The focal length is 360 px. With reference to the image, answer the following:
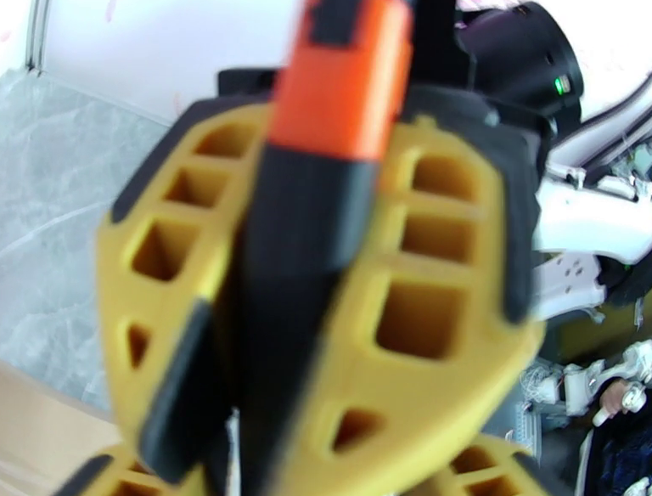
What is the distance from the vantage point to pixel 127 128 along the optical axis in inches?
17.85

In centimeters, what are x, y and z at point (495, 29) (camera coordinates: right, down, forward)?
(7.3, -9.3, 11.6)

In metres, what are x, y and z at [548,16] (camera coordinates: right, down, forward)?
(0.096, -0.099, 0.101)

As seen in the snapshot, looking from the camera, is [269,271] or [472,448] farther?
[472,448]

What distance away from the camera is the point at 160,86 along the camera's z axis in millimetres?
508

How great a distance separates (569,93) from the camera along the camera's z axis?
11.8 centimetres

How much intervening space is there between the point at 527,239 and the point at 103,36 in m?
0.65

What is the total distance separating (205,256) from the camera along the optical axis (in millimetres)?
46

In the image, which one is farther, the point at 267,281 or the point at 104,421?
the point at 104,421

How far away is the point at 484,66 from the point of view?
0.397 ft

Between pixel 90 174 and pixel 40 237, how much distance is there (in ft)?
0.38

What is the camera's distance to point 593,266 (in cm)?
28.6

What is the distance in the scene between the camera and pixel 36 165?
34.3cm

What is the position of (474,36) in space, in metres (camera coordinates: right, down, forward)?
(0.064, -0.090, 0.121)

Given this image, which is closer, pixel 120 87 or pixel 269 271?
pixel 269 271

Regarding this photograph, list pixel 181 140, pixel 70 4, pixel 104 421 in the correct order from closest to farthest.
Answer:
pixel 181 140 < pixel 104 421 < pixel 70 4

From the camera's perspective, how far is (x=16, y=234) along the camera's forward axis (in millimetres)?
295

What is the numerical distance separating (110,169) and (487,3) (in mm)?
583

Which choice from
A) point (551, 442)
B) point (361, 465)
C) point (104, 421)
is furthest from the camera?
point (551, 442)

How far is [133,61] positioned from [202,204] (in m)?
0.59

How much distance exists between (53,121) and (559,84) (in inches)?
22.91

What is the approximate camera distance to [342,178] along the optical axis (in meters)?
0.04

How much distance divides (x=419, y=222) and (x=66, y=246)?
0.42m
